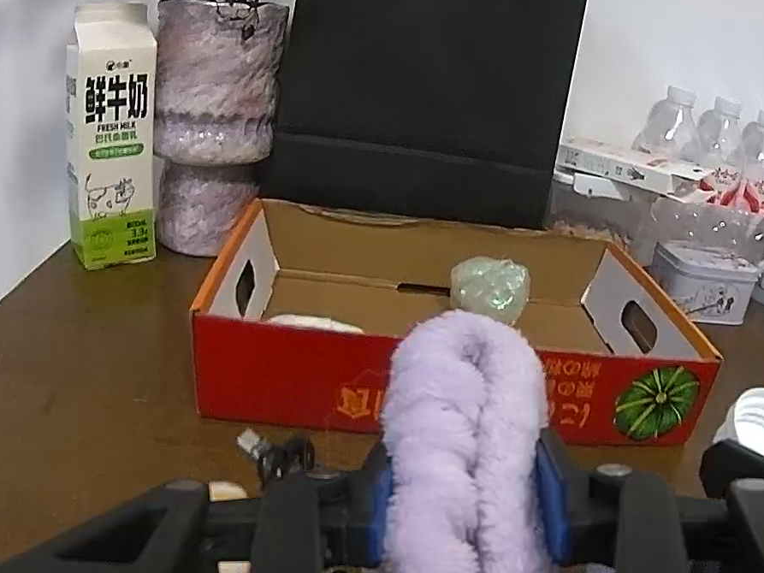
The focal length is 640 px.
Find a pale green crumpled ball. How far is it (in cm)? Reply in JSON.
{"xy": [490, 289], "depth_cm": 50.4}
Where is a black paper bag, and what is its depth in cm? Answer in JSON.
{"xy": [429, 86], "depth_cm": 53.7}
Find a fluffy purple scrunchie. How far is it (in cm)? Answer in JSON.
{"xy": [467, 454], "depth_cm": 12.5}
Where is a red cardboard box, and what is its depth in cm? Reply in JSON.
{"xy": [290, 380], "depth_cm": 35.0}
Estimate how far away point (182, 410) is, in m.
0.36
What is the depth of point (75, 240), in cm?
51.0
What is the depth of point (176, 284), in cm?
50.9
